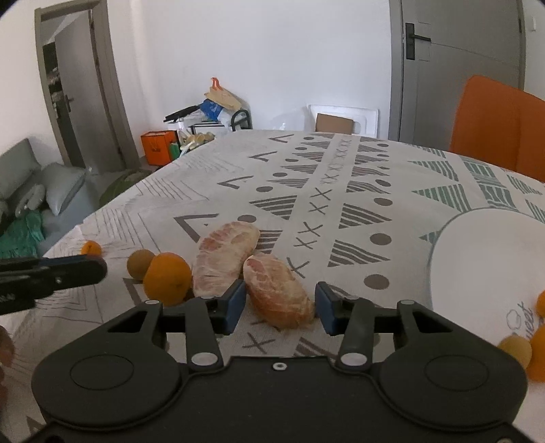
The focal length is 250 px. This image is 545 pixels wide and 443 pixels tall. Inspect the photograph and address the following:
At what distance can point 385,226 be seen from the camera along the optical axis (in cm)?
21.9

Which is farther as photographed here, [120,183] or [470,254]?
[120,183]

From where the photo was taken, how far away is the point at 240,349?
0.473 ft

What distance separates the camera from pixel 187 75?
1.759 meters

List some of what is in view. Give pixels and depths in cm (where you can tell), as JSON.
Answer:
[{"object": "white plate", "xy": [477, 259], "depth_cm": 15.1}, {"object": "orange chair", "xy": [494, 126]}]

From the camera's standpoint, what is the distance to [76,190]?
1.136 meters

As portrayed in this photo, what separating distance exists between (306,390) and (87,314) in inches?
8.12

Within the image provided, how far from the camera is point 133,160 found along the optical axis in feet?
7.710

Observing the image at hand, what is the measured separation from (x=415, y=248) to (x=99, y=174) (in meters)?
3.242

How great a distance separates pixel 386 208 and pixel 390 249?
5.5 centimetres

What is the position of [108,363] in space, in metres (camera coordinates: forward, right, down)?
(0.046, -0.043, 0.034)

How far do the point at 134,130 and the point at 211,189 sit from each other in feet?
8.415

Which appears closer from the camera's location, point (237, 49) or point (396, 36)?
point (396, 36)

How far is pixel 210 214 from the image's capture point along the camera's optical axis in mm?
256

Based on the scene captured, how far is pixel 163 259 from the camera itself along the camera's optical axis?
0.167 m

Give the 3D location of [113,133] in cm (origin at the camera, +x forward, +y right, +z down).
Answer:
(212.5, -176.8, -98.7)

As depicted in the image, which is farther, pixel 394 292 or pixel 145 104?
pixel 145 104

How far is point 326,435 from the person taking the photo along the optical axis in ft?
0.112
